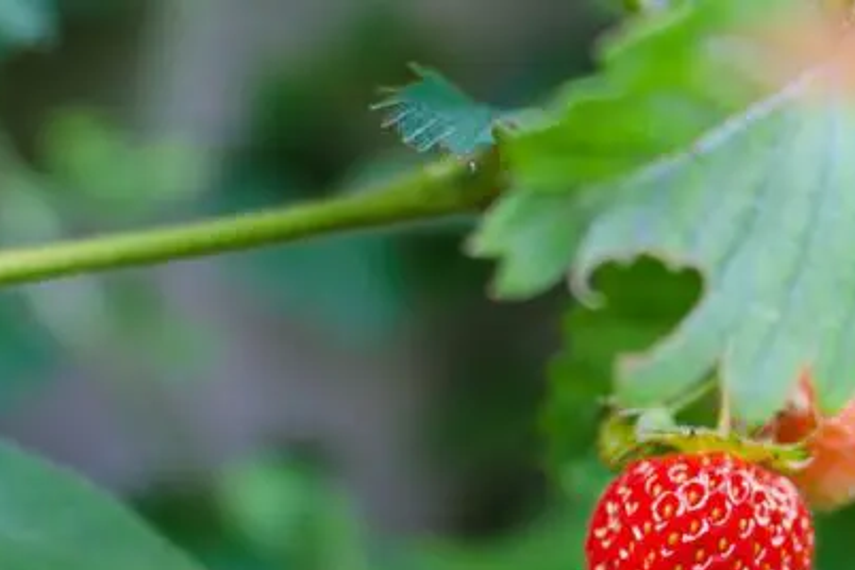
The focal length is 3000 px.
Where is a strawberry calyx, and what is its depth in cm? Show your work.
Position in the image: (688, 439)
Endpoints: (598, 432), (809, 454)
Span in the image = √((809 - 598)² + (454 - 432)²) = 212 px
Real span ≈ 1.5 cm
Distance = focal length × real span / span in the image = 3000 × 1.5 / 212 = 21.2 cm
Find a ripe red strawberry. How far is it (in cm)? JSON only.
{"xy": [696, 566], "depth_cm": 20.3}
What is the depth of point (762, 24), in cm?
20.5
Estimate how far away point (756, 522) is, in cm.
20.4
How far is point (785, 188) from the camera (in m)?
0.20
